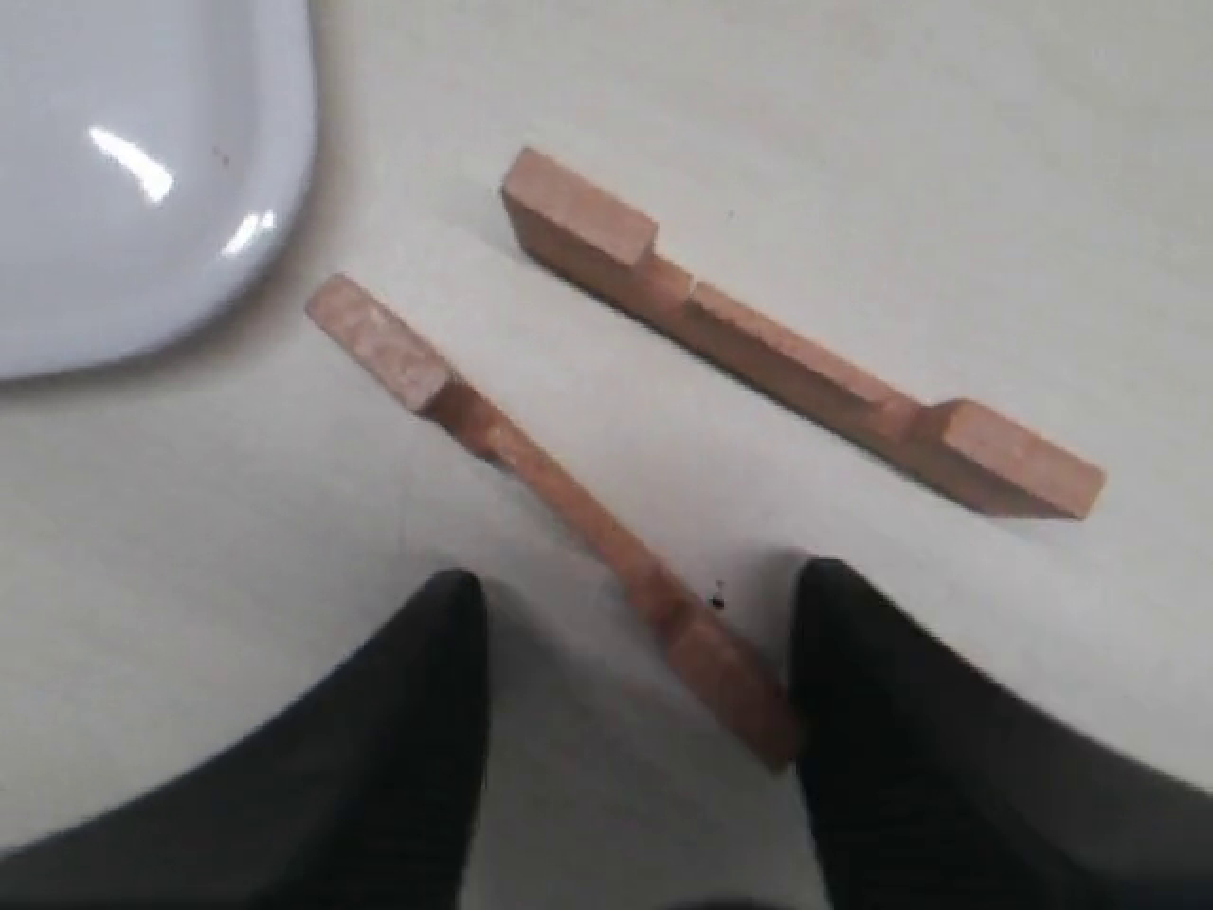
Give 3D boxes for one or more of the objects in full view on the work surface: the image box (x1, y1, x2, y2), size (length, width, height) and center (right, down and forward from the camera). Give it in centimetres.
- brown wooden block: [502, 150, 1105, 518], [7.4, 0.9, 2.7], [2.1, -1.3, 11.7] cm

